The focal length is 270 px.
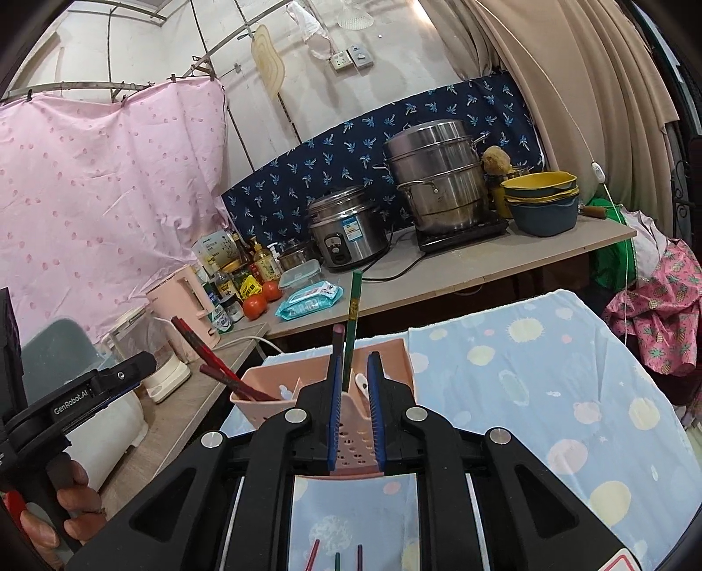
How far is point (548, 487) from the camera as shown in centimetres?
3.8

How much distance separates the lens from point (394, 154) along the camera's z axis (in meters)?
0.71

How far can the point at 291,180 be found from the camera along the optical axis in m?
1.11

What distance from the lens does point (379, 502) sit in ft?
0.76

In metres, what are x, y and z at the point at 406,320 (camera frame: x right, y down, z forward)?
(0.131, 0.061, 0.654)

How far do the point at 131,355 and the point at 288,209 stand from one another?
0.90 m

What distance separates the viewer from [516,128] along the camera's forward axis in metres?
0.75

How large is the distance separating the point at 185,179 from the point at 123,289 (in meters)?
0.56

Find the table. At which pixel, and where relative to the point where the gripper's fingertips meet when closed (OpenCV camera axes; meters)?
(549, 395), offset (0.244, 0.089, 0.128)

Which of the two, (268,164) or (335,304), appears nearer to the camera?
(335,304)

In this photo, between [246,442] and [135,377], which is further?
[135,377]

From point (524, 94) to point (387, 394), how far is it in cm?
116.6

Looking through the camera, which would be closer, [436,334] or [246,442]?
[246,442]

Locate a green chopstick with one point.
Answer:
[352, 321]

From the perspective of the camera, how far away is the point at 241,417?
43.5cm

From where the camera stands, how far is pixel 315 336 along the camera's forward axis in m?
0.70

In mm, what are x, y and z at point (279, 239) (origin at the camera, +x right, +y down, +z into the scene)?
(-359, -275, 1289)

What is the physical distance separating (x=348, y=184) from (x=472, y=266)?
689 millimetres

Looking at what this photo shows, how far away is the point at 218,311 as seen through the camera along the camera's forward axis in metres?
0.83
